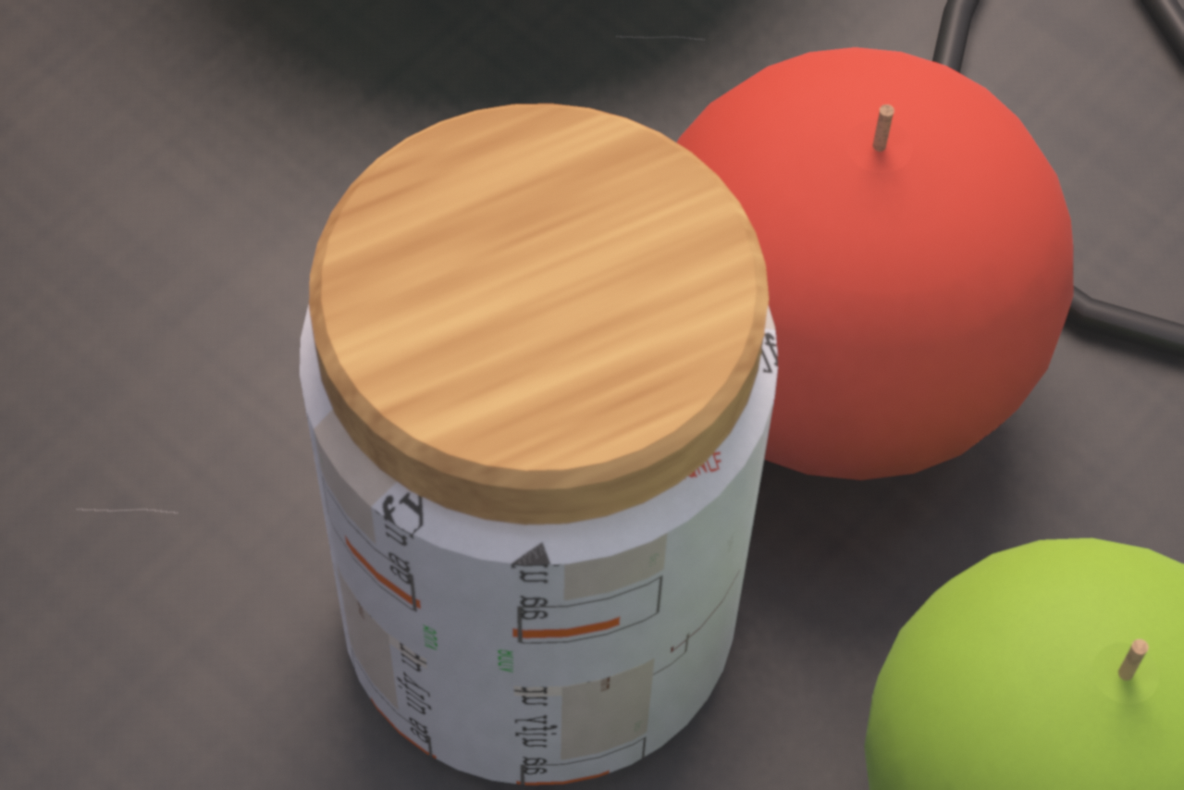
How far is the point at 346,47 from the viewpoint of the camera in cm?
51.1

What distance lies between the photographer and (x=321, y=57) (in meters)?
0.509

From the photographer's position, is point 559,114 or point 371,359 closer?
point 371,359

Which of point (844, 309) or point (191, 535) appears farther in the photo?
point (191, 535)

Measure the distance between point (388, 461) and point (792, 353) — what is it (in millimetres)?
96

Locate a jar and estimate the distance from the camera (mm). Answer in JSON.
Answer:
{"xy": [538, 435], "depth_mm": 330}

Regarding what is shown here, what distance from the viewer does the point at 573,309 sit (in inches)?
13.40

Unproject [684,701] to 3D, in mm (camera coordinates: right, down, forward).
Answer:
(16, 55, 413)

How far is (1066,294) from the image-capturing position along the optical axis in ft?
1.391

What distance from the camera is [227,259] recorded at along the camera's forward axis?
482 mm

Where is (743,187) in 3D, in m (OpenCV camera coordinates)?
(0.027, -0.037, 0.409)

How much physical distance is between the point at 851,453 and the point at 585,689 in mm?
71

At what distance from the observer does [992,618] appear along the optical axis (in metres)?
0.376

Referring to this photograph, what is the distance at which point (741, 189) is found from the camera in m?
0.409

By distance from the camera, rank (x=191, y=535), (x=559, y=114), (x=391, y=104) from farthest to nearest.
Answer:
(x=391, y=104)
(x=191, y=535)
(x=559, y=114)

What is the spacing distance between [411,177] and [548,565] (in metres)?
0.063

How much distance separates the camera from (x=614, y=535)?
0.342 meters

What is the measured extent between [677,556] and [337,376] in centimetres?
6.0
